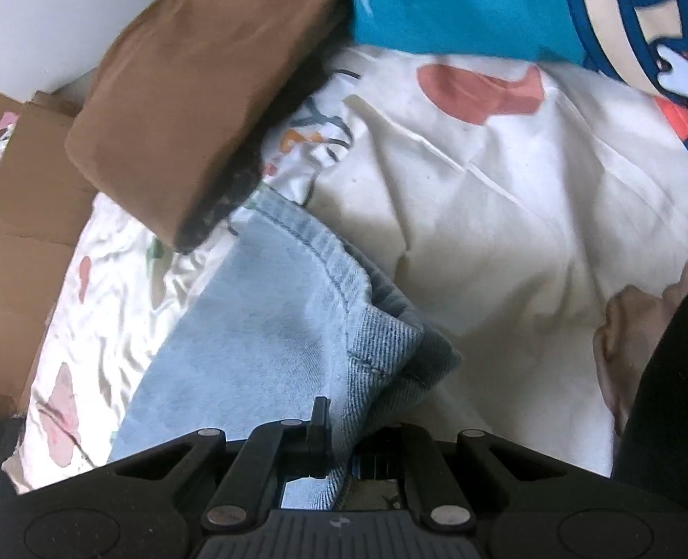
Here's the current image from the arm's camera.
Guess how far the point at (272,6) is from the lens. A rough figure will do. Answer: 270 millimeters
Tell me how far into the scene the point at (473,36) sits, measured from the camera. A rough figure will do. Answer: 180 millimeters
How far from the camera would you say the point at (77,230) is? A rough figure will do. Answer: 560 millimeters
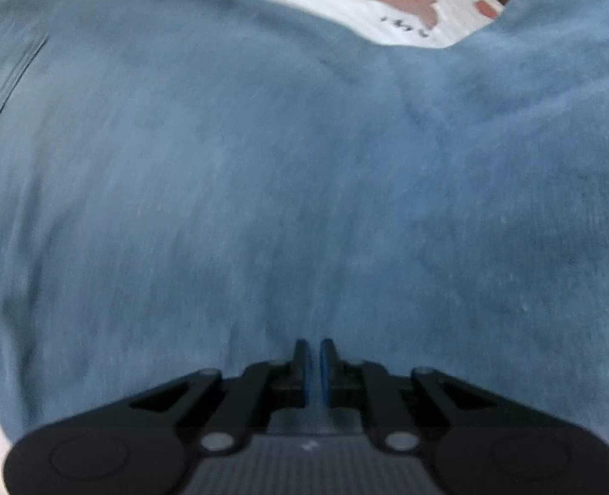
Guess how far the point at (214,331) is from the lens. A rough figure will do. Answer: 132 millimeters
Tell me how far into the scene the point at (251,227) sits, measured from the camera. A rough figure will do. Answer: 152 millimeters
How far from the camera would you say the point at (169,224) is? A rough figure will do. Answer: 135 millimeters
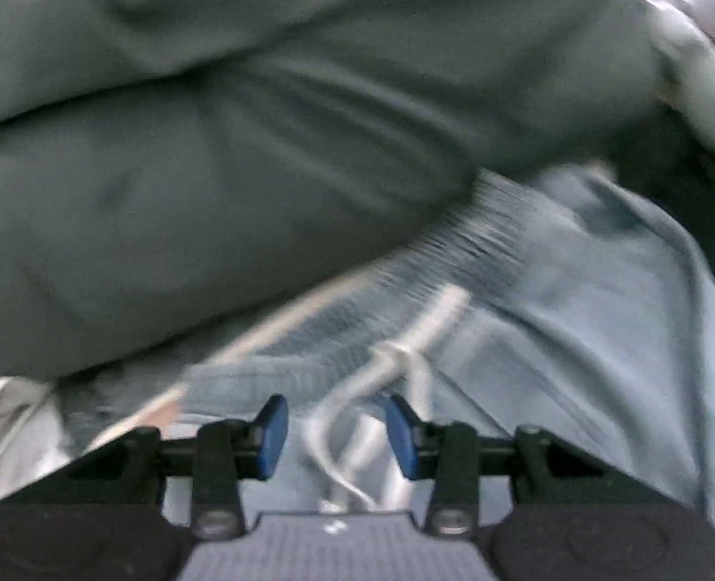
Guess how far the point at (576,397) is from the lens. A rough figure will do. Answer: 212 millimeters
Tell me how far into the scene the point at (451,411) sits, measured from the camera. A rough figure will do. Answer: 237 millimeters
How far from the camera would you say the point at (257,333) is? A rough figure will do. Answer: 307 millimeters
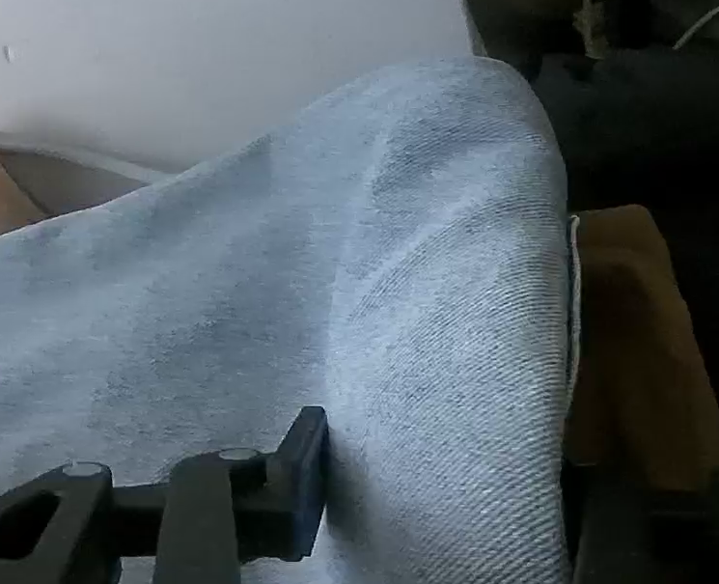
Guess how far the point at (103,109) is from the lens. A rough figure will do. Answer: 295 millimeters
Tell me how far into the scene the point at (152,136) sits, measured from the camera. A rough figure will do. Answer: 307 millimeters
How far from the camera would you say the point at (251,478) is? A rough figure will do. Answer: 100 millimeters
